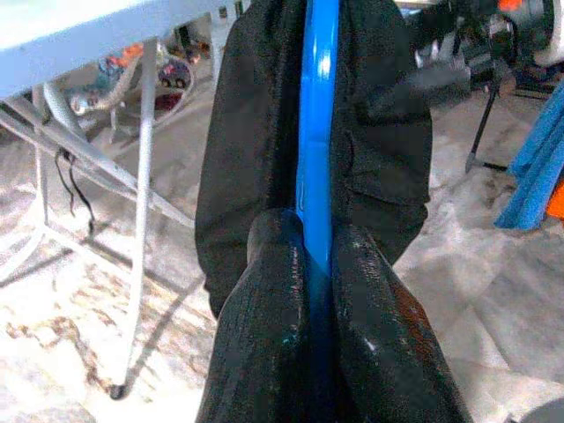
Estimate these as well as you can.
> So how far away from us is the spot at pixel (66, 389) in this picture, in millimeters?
785 mm
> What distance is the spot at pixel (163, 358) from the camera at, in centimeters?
82.2 cm
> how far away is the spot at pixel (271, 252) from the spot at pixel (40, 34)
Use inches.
15.1 in
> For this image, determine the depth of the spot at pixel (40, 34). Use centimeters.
33.3 cm
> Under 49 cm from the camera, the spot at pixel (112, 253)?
no
